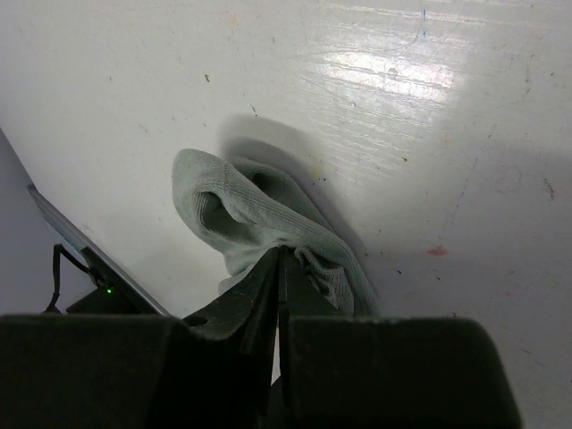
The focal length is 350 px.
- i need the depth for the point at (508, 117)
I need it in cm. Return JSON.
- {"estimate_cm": 7.5}
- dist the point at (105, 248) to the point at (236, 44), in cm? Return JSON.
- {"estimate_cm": 40.5}
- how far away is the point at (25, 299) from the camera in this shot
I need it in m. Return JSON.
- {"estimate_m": 0.677}
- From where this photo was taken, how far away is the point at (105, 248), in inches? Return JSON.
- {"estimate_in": 17.4}
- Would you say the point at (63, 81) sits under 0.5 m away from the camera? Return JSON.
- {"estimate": true}
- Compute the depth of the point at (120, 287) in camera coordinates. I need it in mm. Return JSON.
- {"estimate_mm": 449}
